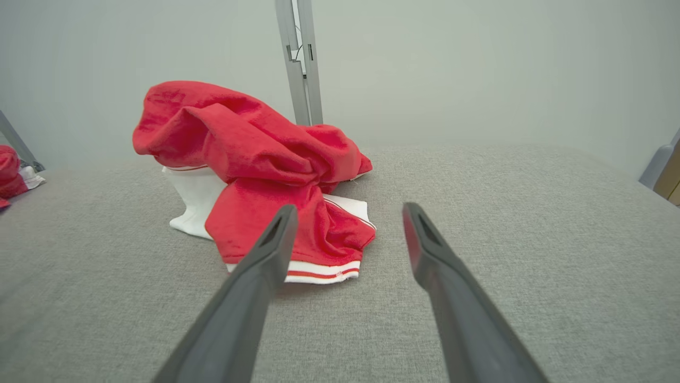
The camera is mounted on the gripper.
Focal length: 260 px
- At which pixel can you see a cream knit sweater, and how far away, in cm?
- not in view
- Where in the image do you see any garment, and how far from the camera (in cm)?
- x=265, y=169, 20.3 centimeters
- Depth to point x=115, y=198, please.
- 34.8 centimeters
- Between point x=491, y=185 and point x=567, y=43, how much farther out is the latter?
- 25.0 centimeters
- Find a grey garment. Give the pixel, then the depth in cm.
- not found
